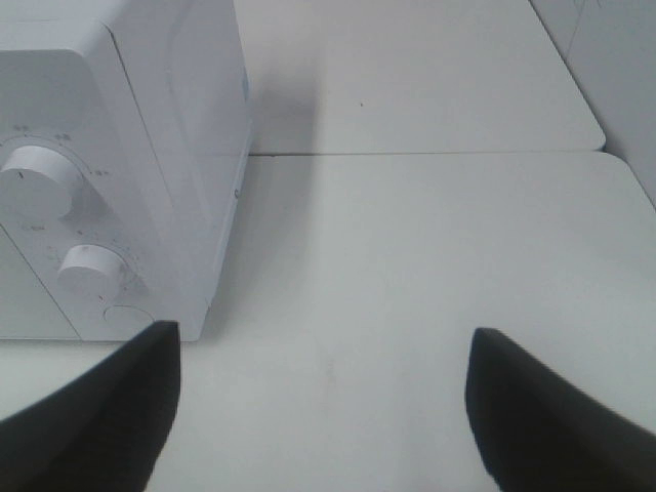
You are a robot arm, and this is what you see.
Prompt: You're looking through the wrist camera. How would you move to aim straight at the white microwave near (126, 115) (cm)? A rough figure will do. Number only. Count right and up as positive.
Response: (-11, 4)

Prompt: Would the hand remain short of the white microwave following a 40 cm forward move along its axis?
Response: No.

